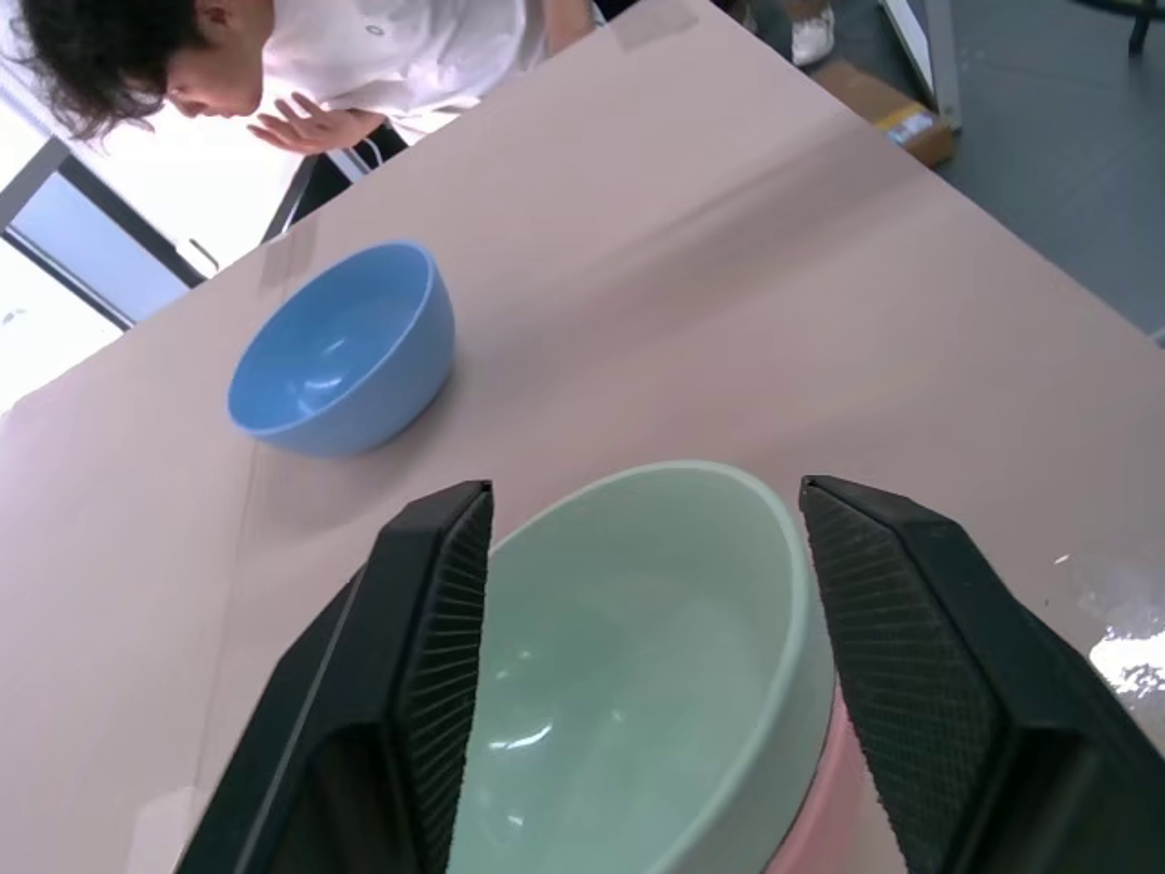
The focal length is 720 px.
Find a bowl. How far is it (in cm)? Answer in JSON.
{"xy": [350, 359], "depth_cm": 43.9}
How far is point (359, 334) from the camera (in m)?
0.434
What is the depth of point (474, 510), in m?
0.088
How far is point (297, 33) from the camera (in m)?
0.871
